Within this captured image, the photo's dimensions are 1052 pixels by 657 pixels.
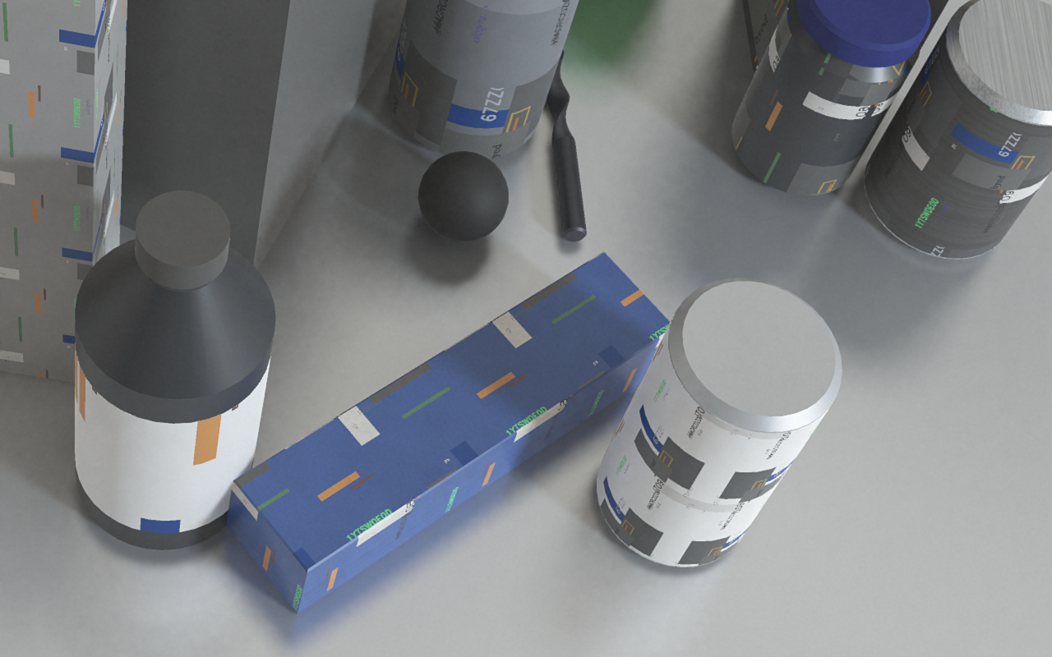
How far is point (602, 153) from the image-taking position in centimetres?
86.6

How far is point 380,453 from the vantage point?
71.1 centimetres

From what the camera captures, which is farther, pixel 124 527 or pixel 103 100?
pixel 124 527

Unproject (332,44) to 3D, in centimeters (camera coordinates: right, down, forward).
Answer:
(-7.8, -11.5, 74.6)

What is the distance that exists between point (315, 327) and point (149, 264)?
0.196 m

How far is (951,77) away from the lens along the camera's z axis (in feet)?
2.612

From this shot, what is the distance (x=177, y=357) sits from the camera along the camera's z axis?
24.11 inches

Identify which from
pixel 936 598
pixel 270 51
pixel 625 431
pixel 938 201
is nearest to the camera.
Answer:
pixel 270 51

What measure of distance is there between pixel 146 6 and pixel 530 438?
0.226 meters

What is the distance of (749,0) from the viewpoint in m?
0.926

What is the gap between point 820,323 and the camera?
2.244 ft

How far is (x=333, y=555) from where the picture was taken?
0.685 meters

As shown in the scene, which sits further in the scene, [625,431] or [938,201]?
[938,201]

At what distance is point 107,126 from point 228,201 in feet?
0.354

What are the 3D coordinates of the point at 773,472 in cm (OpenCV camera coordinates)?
(9.3, 5.4, 69.3)

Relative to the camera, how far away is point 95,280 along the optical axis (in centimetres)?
62.6

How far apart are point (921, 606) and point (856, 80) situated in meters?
0.227
